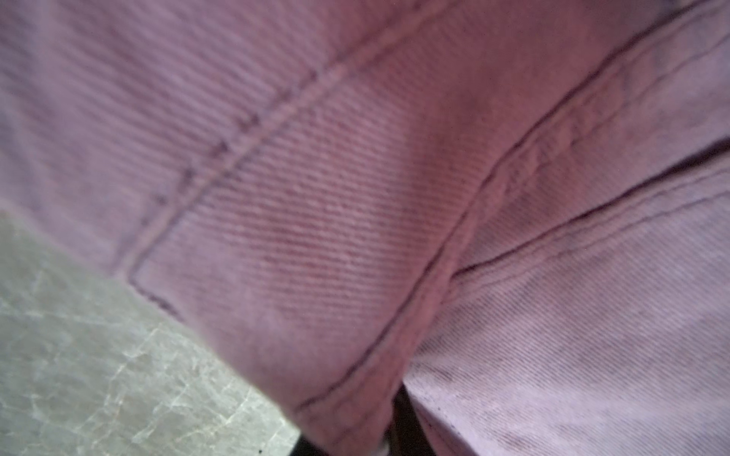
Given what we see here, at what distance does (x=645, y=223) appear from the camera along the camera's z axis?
0.075 meters

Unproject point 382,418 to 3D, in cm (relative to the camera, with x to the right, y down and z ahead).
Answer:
(0.5, 4.8, 6.8)

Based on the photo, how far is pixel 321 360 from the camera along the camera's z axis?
66 millimetres

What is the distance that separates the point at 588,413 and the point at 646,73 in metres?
0.106

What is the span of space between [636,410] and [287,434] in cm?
13.5

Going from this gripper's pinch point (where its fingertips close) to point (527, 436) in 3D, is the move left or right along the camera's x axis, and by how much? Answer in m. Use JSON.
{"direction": "right", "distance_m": 0.069}

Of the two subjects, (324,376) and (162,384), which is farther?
(162,384)

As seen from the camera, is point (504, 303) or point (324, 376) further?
point (504, 303)

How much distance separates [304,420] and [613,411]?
0.366ft

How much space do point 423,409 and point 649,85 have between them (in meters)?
0.121

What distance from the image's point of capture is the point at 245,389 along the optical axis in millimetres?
101

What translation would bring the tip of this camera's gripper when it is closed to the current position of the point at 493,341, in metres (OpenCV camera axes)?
(0.045, -0.013, -0.006)

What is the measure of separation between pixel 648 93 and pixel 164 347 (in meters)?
0.162

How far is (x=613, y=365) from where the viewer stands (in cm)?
8.5

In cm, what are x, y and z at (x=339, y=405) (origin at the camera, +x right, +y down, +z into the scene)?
(-0.6, 4.3, 6.6)

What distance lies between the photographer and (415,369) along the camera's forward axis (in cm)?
9.4

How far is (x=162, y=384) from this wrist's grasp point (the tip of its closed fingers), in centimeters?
7.6

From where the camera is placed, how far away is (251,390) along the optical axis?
0.101 metres

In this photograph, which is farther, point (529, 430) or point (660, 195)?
point (529, 430)

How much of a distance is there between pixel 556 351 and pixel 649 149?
0.063m

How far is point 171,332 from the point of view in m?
0.089

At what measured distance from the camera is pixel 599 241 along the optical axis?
0.258 feet

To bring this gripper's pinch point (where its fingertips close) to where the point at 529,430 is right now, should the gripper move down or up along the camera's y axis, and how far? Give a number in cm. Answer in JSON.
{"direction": "down", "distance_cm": 2.8}

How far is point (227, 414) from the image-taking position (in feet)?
0.344

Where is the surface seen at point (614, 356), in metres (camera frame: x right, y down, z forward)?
(0.084, 0.040, 0.085)
